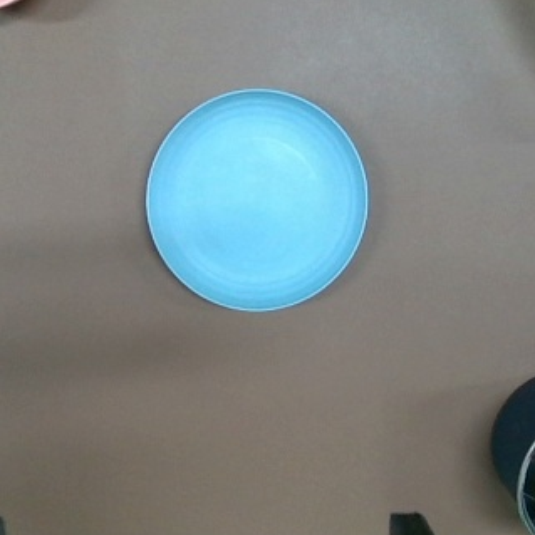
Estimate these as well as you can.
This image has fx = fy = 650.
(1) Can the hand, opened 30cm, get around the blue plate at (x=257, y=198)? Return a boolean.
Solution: True
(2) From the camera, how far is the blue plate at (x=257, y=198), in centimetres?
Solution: 60.5cm
